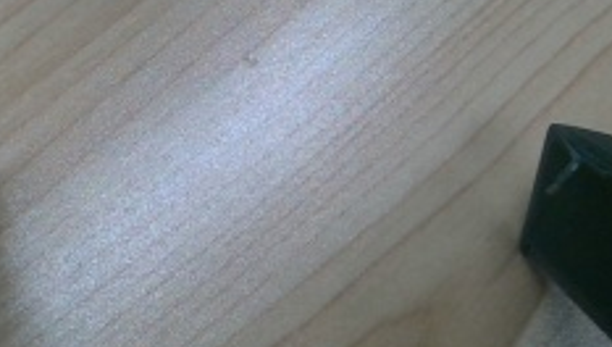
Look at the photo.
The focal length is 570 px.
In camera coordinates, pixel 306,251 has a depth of 4 in.
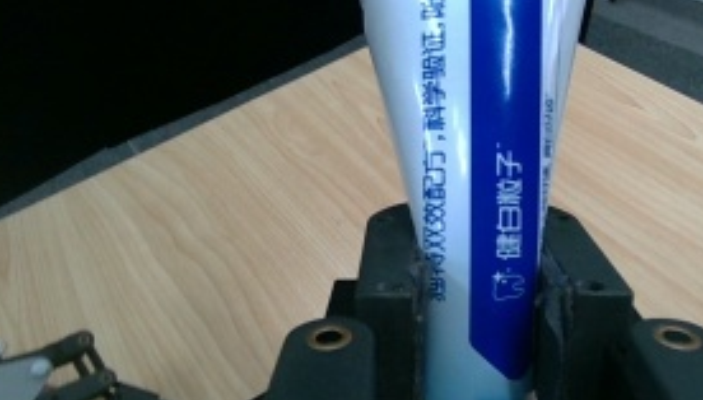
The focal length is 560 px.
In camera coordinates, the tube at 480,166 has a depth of 3 in.
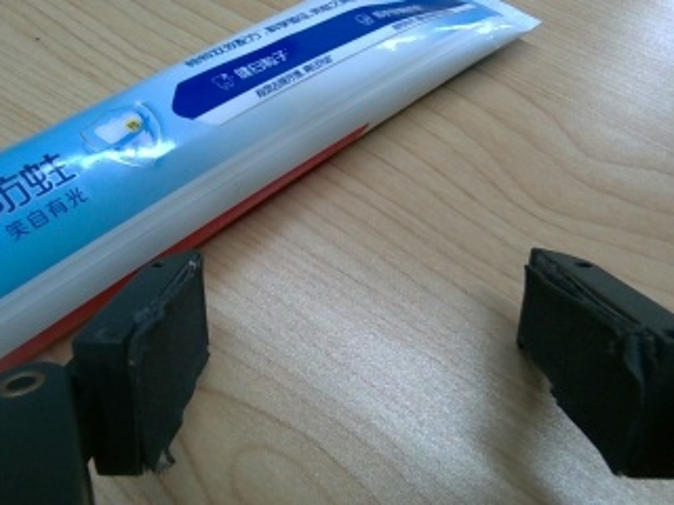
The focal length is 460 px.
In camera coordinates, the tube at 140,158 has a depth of 4 in.
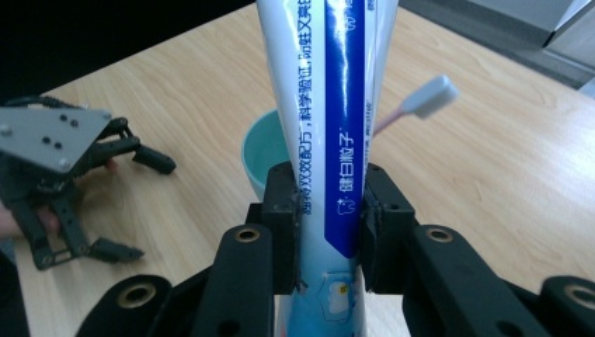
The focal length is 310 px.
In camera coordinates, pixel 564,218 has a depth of 11 in.
